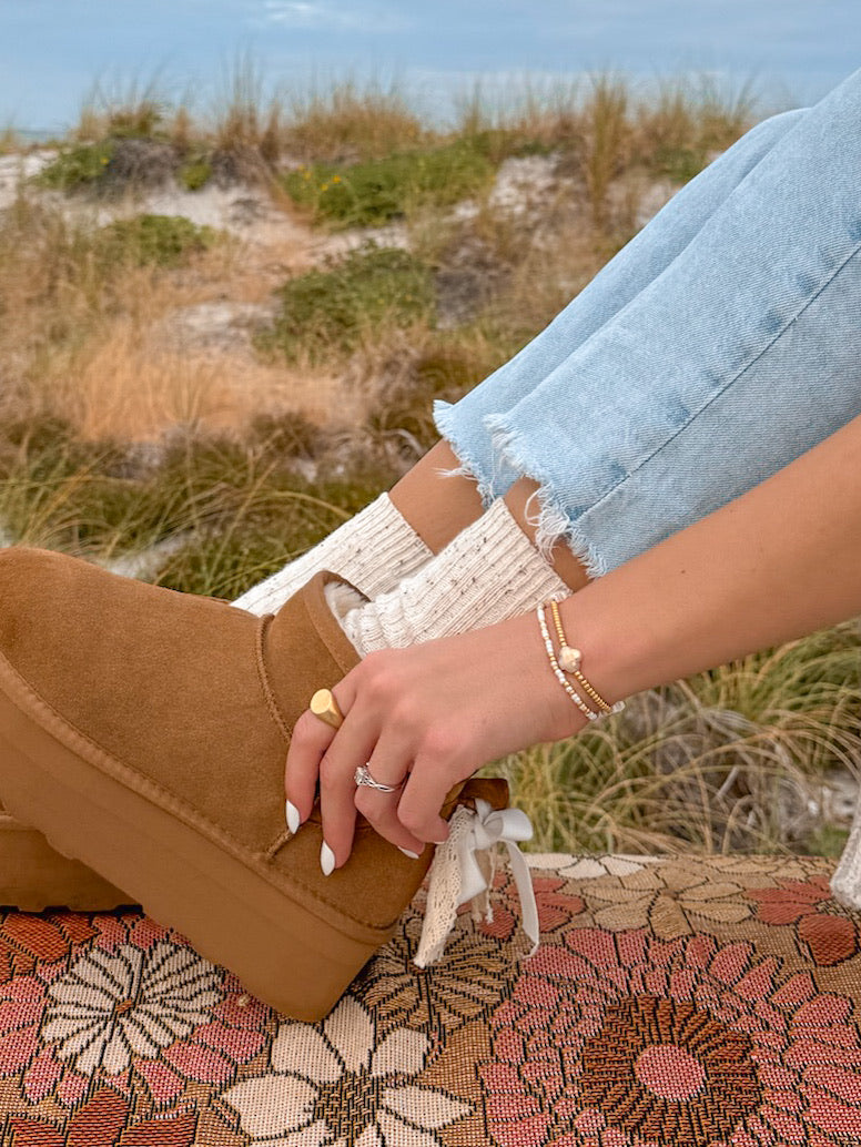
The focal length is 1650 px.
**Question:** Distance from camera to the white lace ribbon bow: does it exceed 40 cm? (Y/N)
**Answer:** Y

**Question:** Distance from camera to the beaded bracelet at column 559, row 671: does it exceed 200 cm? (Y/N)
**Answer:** N

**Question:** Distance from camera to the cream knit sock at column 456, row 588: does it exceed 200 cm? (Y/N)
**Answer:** N

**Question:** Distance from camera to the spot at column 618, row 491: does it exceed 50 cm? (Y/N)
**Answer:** Y

